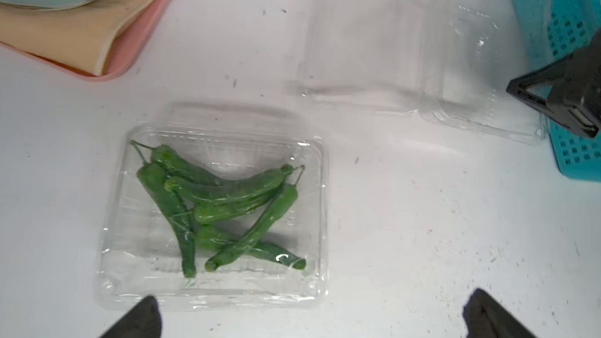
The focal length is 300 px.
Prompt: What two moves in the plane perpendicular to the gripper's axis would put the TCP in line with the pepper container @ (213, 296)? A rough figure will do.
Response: Move the gripper 3 in left and 6 in down.

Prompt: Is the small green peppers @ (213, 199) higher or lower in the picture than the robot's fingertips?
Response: The small green peppers @ (213, 199) is higher in the picture.

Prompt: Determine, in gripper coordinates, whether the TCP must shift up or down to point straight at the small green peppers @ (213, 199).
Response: Go down.

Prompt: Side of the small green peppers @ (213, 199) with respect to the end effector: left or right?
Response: Easy: left.

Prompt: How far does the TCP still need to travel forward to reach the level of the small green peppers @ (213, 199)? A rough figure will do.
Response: Roughly 6 in ahead of the tips.

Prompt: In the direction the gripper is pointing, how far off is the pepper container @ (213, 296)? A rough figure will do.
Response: Estimated 5 in.

